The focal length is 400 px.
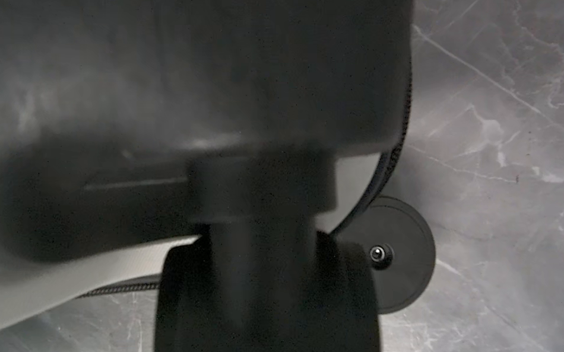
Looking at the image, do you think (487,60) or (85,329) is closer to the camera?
(487,60)

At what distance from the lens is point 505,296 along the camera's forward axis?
0.779 feet

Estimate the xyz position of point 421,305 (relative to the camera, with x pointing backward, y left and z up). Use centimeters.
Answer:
(-24.5, -8.3, -7.3)

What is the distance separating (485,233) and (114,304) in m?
0.247

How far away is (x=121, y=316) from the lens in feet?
0.911

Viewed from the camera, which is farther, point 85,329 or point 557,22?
point 85,329

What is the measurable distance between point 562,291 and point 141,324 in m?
0.262

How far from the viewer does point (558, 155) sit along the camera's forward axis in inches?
9.16

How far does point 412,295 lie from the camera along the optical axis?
0.222 m

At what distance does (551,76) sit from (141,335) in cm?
29.7

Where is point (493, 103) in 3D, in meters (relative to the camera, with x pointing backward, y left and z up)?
(-0.238, -0.120, 0.039)

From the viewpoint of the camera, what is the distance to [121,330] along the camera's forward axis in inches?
10.94

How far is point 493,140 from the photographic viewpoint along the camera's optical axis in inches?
9.36

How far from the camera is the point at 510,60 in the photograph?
9.29 inches

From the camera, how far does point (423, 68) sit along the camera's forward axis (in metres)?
0.243
